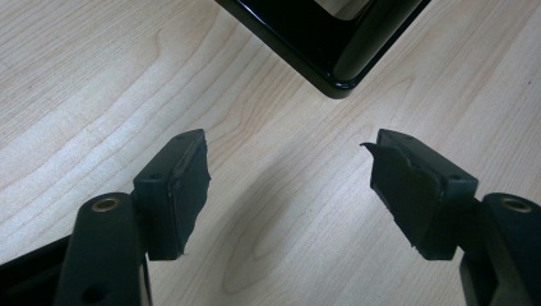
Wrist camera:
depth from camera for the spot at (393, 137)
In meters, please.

0.095 m.

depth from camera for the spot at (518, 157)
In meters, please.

0.183 m.

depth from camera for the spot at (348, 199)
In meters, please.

0.159 m.

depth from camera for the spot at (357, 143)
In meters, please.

0.168 m.

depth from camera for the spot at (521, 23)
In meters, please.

0.213 m.

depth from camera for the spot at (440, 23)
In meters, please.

0.201 m.

